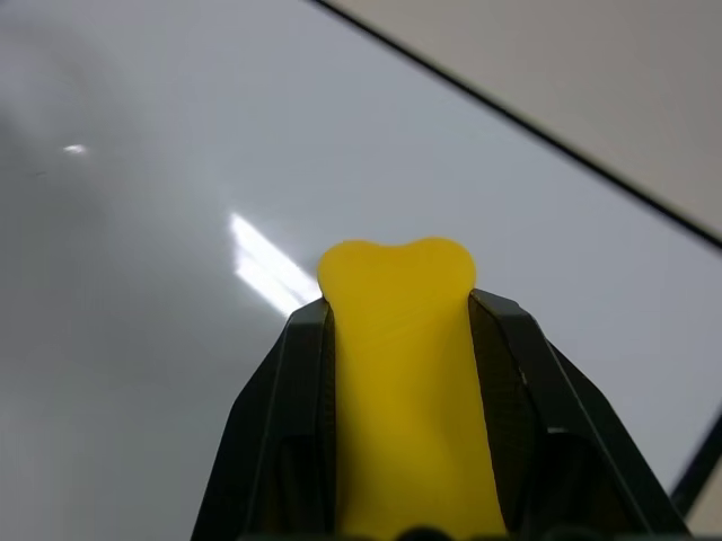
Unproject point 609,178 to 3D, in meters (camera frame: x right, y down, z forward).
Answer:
(0.080, -0.029, 0.138)

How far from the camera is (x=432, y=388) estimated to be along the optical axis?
0.085 m

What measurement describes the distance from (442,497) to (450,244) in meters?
0.053

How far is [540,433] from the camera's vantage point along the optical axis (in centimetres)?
6.2

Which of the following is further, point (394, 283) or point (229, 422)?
point (394, 283)

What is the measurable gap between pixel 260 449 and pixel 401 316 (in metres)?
0.042

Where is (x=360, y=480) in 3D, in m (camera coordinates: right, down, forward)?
(0.001, 0.037, 0.078)

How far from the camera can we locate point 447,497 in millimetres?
76

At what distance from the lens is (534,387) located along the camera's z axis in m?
0.065

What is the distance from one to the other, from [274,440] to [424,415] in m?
0.032

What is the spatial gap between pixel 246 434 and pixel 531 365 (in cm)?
4.4

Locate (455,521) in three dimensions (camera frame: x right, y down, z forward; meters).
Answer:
(0.017, 0.043, 0.075)

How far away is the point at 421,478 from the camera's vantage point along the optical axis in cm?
7.7

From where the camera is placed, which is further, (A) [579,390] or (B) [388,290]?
(B) [388,290]

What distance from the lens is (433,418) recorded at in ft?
0.269

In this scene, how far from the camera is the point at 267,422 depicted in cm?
6.3

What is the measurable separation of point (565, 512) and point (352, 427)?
0.119 ft

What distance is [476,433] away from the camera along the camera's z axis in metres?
0.082

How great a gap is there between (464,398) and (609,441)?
1.09 inches

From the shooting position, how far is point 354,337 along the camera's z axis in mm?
90

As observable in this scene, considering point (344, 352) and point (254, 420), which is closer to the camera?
point (254, 420)
